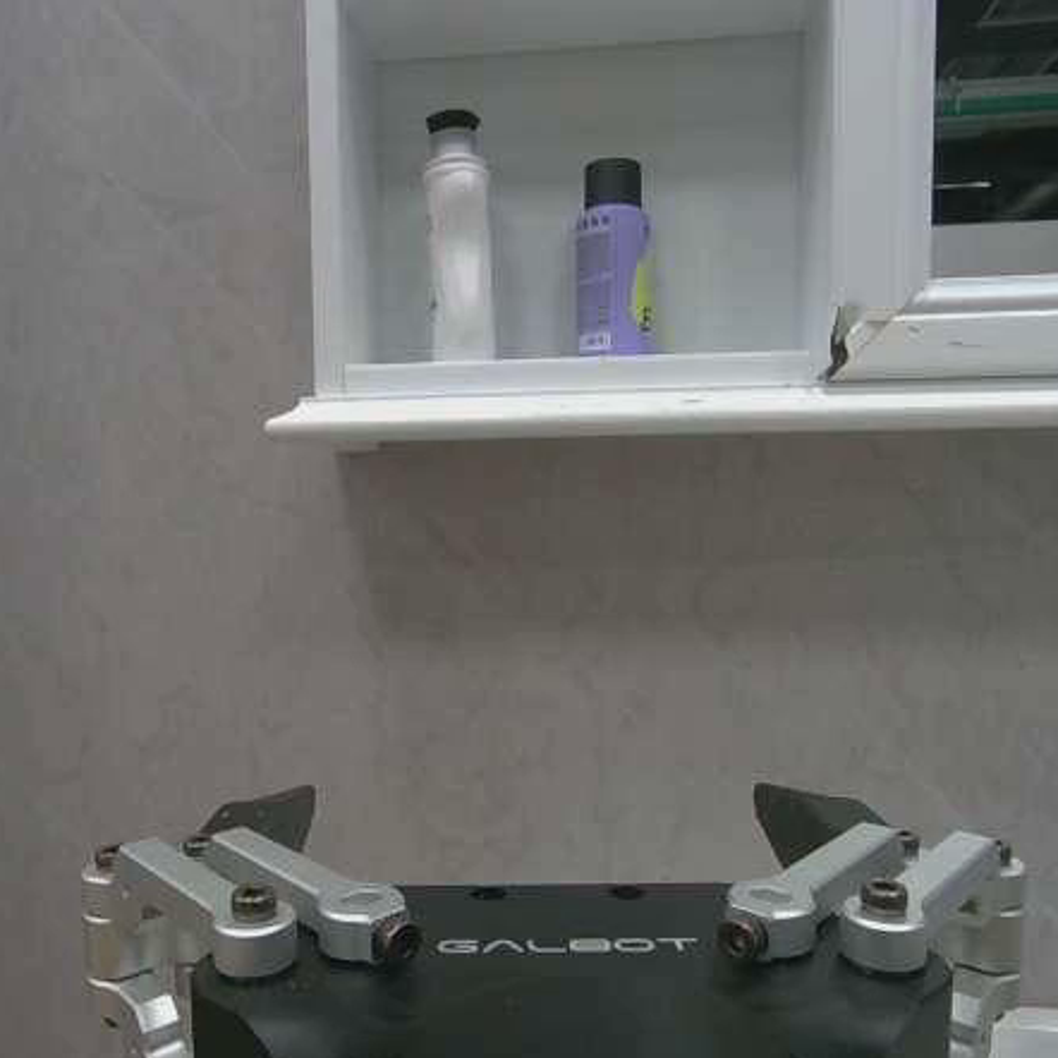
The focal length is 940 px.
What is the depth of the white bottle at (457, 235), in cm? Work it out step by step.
Physical size: about 3.5 cm
Edges: (429, 236), (488, 234)
Size in pixels = sqrt((488 - 429)^2 + (236 - 234)^2) = 59 px
Depth = focal length * physical size / size in pixels = 940 * 3.5 / 59 = 55.8 cm
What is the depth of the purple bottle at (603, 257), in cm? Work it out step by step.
Physical size: about 4.2 cm
Edges: (578, 257), (649, 257)
Size in pixels = 649 - 578 = 71 px
Depth = focal length * physical size / size in pixels = 940 * 4.2 / 71 = 55.6 cm
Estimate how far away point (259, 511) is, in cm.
64.9
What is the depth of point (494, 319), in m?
0.557
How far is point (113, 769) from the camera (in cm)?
68.2
